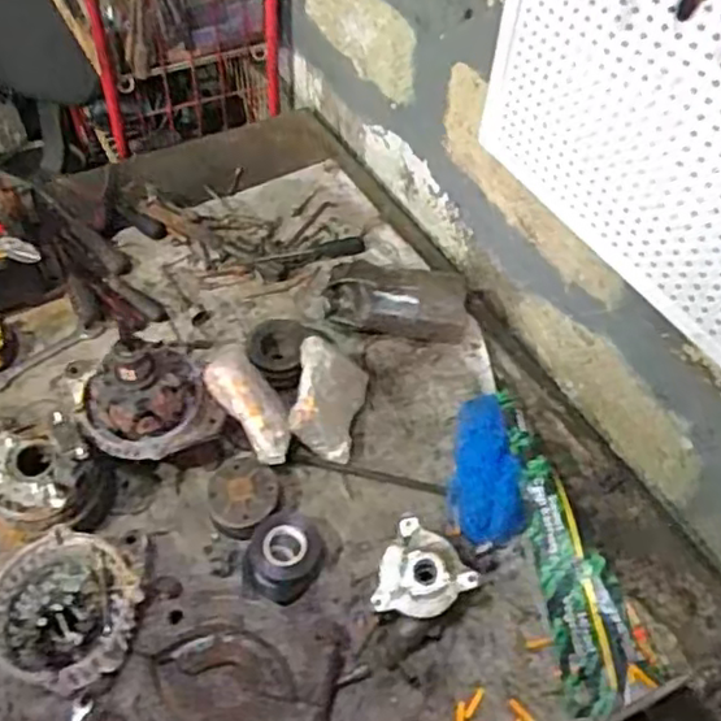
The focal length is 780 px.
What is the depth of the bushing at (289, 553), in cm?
82.2
